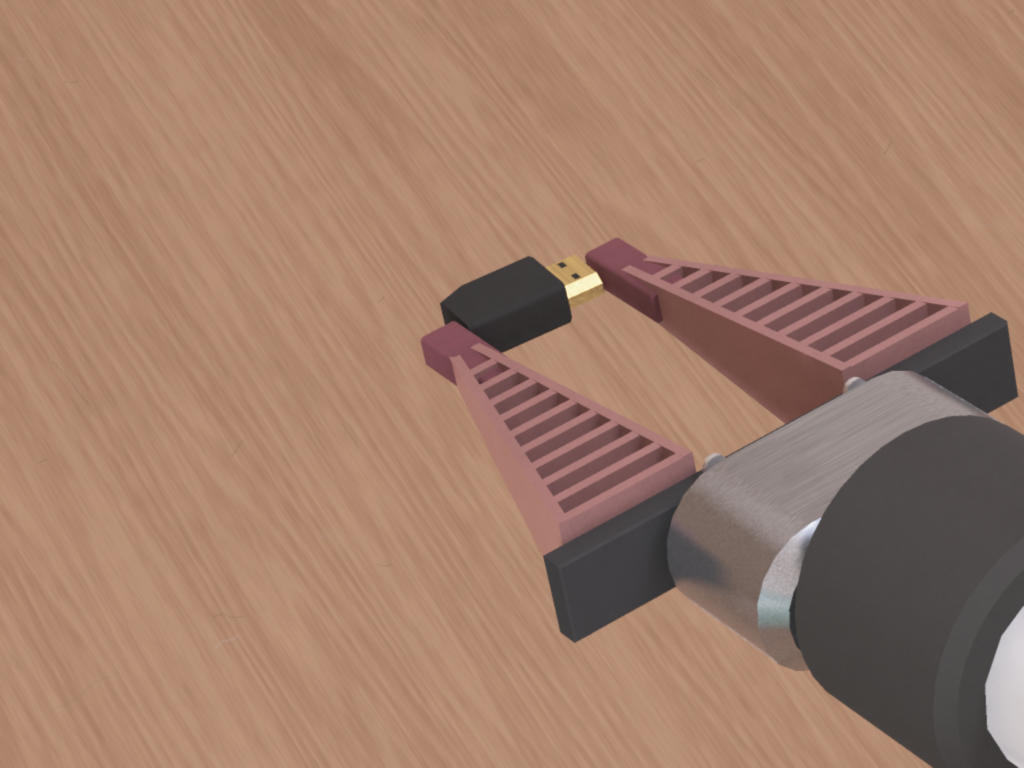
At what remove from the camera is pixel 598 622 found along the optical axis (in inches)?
31.43

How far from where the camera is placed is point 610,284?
887 millimetres

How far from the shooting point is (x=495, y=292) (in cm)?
88.2

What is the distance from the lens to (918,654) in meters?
0.74

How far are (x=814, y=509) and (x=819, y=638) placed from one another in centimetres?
2.6

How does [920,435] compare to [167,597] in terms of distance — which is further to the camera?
[167,597]

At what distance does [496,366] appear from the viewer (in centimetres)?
86.0

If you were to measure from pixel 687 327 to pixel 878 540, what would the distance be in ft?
0.42

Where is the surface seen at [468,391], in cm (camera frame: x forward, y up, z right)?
(85.5, -0.2, -0.9)

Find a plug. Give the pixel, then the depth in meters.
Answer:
(522, 300), 0.878 meters

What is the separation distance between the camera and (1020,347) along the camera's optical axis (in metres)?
1.30

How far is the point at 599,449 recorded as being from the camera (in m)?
0.81

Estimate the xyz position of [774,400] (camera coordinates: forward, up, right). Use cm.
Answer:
(84.8, -0.3, 5.3)

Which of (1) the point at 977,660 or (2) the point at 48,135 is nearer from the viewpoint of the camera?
(1) the point at 977,660

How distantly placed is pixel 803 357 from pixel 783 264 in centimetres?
50.5

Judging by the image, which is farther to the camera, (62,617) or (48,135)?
(48,135)

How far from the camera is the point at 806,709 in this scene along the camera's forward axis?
48.21 inches

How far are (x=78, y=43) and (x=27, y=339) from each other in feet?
0.43
